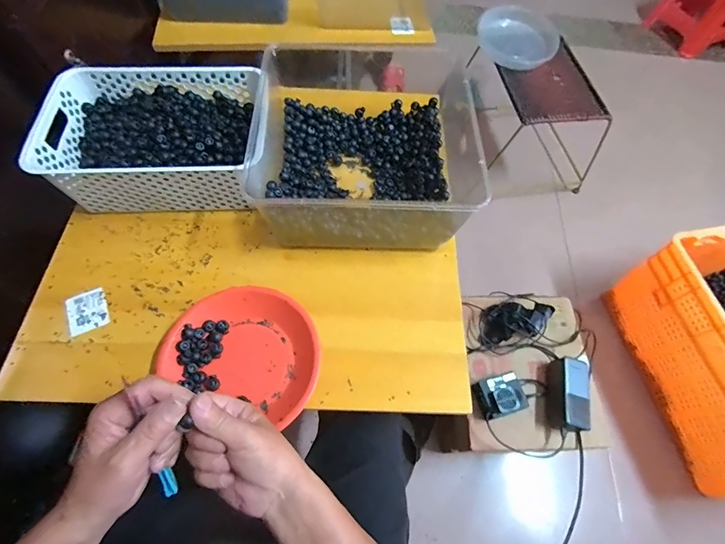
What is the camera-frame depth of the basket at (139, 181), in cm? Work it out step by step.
Edge pixels: (18, 163), (242, 164)
Real span across the line of sight ≈ 34.9 cm
Span in pixels = sqrt((242 - 18)^2 + (164 - 163)^2) = 224 px
Focal length ≈ 380 px
Distance from the camera = focal length * real span / span in pixels = 380 * 34.9 / 224 = 59.2 cm
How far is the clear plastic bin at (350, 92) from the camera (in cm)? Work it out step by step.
Edge pixels: (244, 163), (486, 164)
Real span across the line of sight ≈ 37.0 cm
Span in pixels = sqrt((486 - 244)^2 + (164 - 163)^2) = 242 px
Distance from the camera = focal length * real span / span in pixels = 380 * 37.0 / 242 = 58.1 cm
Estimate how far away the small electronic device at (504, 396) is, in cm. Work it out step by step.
Edge pixels: (475, 396), (523, 383)
Real span across the line of sight ≈ 9.4 cm
Span in pixels = sqrt((523 - 475)^2 + (396 - 383)^2) = 50 px
Distance from the camera = focal length * real span / span in pixels = 380 * 9.4 / 50 = 71.4 cm
